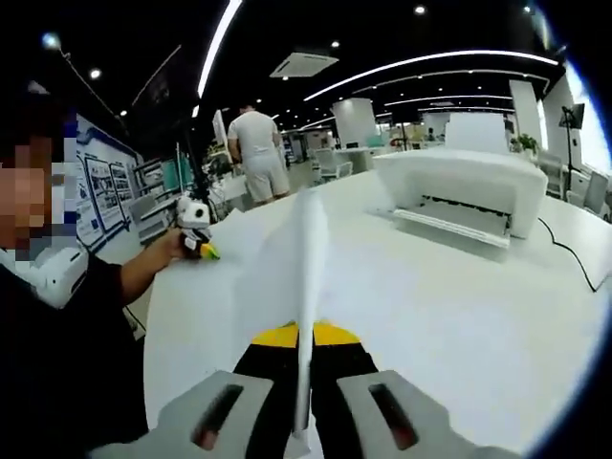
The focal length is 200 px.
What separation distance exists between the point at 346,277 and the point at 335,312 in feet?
0.301

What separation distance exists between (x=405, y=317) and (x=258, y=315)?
0.725 feet

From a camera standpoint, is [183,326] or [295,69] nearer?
[183,326]

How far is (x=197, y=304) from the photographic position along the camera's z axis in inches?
13.42

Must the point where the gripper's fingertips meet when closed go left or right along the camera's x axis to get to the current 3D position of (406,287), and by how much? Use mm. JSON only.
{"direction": "right", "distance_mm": 155}

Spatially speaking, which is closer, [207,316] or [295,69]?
[207,316]

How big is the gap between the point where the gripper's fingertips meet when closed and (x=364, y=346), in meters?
0.130

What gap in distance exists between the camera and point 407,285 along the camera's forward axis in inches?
11.62

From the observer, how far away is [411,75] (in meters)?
2.798

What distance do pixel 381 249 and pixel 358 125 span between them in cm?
507.8

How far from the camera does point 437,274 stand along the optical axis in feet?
0.972

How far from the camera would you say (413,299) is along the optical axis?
26.0 centimetres

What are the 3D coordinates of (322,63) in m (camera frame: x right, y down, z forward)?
(0.284, -2.765, 2.433)

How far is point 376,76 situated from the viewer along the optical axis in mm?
3066

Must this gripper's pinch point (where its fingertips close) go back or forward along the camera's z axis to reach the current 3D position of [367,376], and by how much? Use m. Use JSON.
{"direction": "back", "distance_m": 0.071}

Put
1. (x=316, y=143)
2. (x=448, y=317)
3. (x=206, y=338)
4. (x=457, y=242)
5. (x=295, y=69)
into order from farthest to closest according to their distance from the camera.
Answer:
1. (x=316, y=143)
2. (x=295, y=69)
3. (x=457, y=242)
4. (x=206, y=338)
5. (x=448, y=317)

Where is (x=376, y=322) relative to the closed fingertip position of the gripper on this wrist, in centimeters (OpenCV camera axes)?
(8.4, 6.7, 11.2)

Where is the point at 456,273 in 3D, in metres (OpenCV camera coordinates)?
(0.273, 0.074, 0.283)

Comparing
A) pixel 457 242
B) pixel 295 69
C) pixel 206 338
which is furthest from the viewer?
pixel 295 69

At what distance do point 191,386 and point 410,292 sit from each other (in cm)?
34.3

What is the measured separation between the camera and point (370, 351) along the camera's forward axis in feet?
0.649

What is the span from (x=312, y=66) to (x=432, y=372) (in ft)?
12.253

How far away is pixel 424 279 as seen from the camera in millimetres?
297

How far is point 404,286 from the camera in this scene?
29.5 cm

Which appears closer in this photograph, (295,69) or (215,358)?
(215,358)

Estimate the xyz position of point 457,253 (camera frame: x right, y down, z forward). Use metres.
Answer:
(0.319, 0.046, 0.332)

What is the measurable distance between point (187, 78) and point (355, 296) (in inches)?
144.06
